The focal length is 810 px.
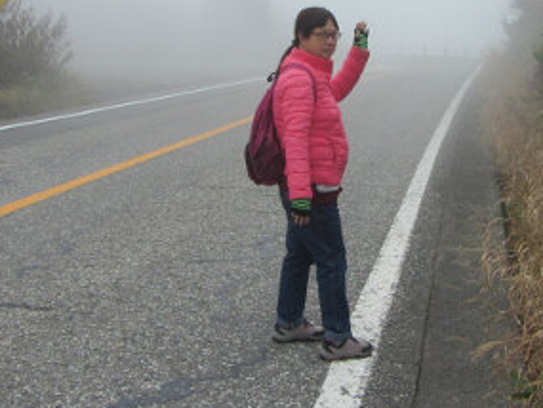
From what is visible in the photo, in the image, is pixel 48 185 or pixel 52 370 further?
pixel 48 185

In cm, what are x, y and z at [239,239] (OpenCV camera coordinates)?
(-21, 23, 545)

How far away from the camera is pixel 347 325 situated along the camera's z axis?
11.9 ft

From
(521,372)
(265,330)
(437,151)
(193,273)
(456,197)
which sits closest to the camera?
(521,372)

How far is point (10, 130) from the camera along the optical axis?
10.7 metres

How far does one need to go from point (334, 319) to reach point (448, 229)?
91.5 inches

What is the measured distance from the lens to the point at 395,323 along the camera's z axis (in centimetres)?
397

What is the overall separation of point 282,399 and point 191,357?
1.75 feet

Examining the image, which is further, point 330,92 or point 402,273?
point 402,273

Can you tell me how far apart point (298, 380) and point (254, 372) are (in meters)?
0.19

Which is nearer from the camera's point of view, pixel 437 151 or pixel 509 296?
pixel 509 296

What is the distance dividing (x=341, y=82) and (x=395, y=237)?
1750 mm

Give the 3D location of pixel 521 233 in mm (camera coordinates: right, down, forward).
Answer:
(1599, 186, 5182)

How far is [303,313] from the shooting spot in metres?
4.10

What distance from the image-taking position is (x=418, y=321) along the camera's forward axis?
400 cm

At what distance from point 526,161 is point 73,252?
166 inches

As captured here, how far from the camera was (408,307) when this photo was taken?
4.18m

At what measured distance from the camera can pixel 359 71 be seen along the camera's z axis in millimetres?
4041

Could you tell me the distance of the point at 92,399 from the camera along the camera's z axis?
315cm

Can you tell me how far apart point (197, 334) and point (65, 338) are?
59 cm

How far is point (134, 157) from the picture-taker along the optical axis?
8580mm

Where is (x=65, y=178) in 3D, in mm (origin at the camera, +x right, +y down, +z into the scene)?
(-1857, -239, 7384)

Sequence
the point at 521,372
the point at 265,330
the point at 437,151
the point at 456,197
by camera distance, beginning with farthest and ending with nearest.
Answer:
1. the point at 437,151
2. the point at 456,197
3. the point at 265,330
4. the point at 521,372
